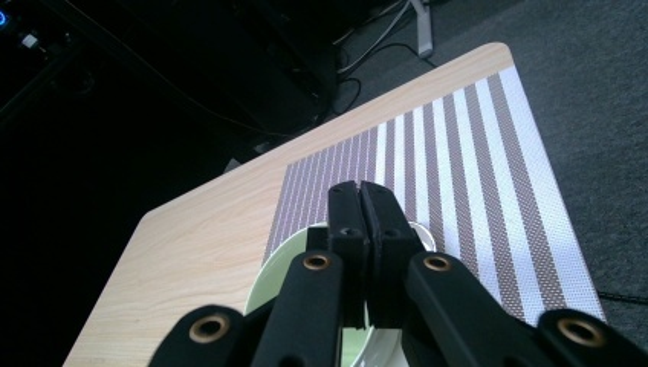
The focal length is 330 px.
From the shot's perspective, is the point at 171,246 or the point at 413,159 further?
the point at 171,246

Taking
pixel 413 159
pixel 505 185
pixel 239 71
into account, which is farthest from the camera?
pixel 239 71

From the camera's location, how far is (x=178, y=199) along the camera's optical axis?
69.7cm

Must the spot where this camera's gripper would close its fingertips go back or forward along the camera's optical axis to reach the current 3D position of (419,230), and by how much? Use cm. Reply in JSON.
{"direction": "forward", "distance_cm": 14.9}

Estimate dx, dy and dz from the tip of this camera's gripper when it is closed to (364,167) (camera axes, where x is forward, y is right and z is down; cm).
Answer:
(25.7, 3.7, -2.4)

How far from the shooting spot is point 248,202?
1.628ft

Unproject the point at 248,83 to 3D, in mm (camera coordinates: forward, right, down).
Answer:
(1586, -359, -477)

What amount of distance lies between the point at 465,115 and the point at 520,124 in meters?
0.054

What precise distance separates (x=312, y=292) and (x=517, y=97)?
0.992 ft

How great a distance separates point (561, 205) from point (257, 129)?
1.633 metres

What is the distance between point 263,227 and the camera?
17.10 inches

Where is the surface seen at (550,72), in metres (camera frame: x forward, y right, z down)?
(1.047, 0.722, -0.351)

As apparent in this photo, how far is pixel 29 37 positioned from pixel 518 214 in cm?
164.7

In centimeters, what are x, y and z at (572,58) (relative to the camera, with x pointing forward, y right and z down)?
(102.6, 77.4, -38.7)

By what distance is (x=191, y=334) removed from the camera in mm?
53

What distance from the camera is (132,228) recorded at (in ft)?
4.393

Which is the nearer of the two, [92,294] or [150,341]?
[150,341]

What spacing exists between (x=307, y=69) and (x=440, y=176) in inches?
60.37

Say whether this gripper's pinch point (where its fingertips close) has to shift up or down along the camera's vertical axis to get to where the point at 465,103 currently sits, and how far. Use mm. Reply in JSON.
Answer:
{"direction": "up", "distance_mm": 85}

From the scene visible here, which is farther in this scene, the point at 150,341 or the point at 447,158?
the point at 150,341

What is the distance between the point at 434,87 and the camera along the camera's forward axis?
14.55 inches

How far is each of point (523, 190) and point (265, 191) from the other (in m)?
0.334

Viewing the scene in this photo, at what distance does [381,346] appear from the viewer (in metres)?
0.200

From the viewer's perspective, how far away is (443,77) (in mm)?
369

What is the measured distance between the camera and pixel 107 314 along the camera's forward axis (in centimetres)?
60.9

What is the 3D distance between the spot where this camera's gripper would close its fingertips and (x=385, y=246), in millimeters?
38

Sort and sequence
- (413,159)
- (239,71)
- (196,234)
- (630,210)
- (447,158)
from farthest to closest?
(239,71), (630,210), (196,234), (413,159), (447,158)
